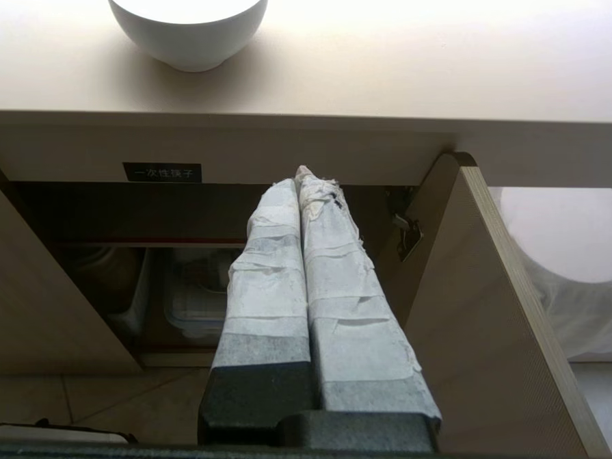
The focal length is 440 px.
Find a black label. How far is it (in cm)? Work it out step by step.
Location: (143, 172)
Edge pixels: (125, 171), (201, 173)
Size in the image = √((201 − 125)² + (173 − 171)²) = 76 px
Physical size ≈ 7.0 cm
Distance = focal length × physical size / size in the image = 440 × 7.0 / 76 = 40.5 cm
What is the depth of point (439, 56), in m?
0.369
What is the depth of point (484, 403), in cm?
35.8
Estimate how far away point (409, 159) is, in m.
0.397
